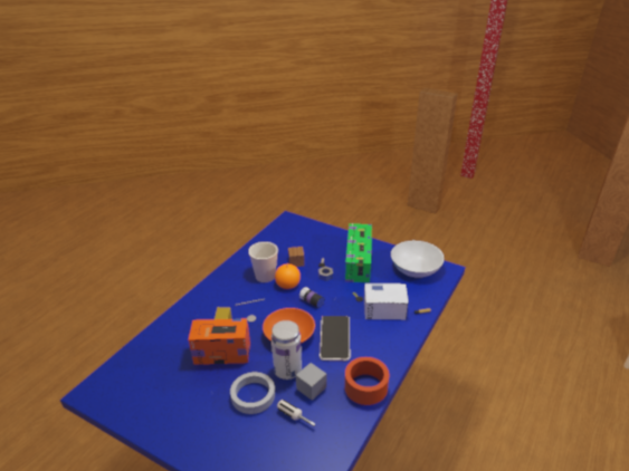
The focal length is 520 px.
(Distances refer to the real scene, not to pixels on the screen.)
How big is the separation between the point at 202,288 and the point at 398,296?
0.547 m

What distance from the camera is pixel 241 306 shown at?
141.7cm

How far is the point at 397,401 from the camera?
1.986m

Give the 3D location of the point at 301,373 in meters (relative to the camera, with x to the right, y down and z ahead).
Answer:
(-0.030, 0.309, 1.159)

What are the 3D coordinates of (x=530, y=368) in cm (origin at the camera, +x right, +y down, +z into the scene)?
(88.4, 55.0, 210.6)

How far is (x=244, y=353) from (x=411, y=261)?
59.9 centimetres

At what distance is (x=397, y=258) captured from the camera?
1549 mm

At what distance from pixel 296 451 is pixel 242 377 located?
0.216 meters

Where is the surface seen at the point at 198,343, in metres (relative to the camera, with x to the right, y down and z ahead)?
(-0.268, 0.250, 1.207)

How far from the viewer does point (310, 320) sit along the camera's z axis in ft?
4.364

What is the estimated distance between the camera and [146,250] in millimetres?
2821

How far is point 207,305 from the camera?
142.2cm

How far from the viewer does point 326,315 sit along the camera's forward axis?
4.536 feet

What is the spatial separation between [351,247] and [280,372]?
46.4 cm

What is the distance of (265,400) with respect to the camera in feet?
3.708

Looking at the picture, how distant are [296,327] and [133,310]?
150.8cm

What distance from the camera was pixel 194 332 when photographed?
121.9 centimetres
